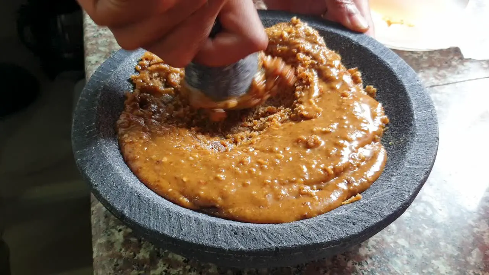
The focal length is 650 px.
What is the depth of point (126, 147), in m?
0.463
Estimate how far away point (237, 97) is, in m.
0.511
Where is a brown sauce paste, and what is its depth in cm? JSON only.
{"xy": [259, 139], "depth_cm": 47.6}
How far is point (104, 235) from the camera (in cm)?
48.7
